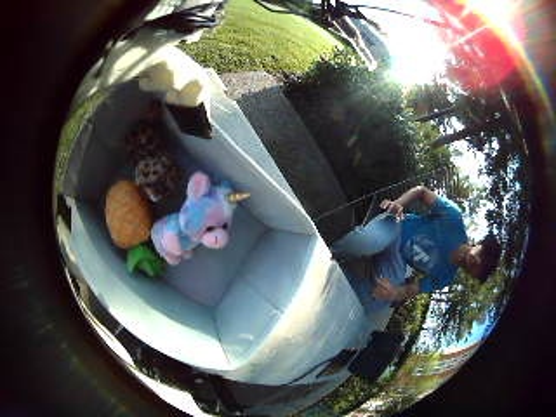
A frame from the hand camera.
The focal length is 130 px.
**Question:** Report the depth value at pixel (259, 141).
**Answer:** 0.335 meters

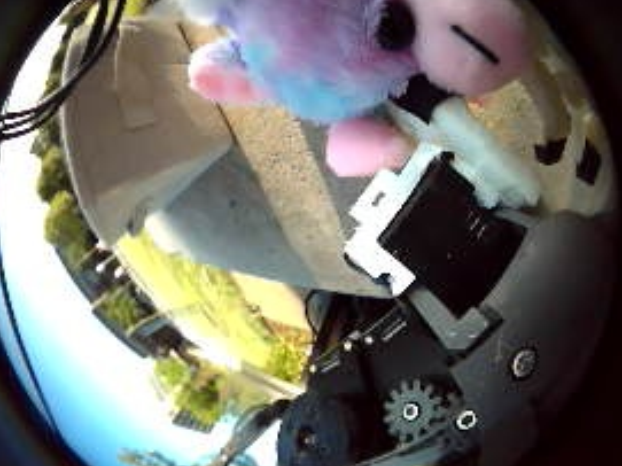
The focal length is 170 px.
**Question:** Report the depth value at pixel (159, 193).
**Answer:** 0.165 meters

